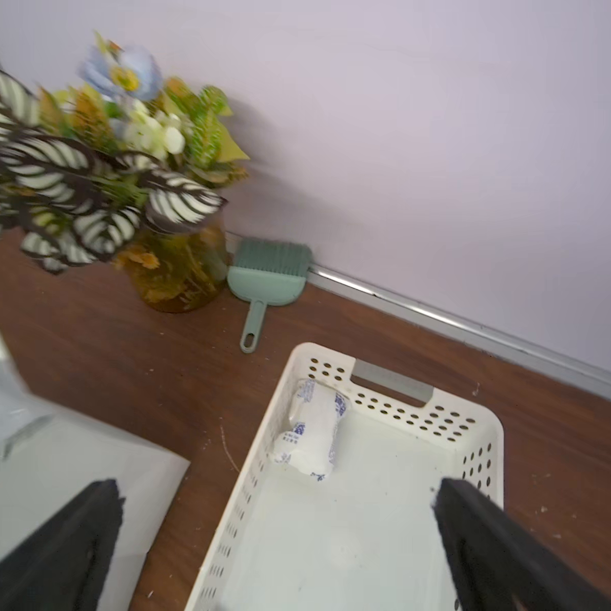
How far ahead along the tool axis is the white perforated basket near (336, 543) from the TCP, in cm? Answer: Around 14.6 cm
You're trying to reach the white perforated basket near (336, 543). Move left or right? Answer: Right
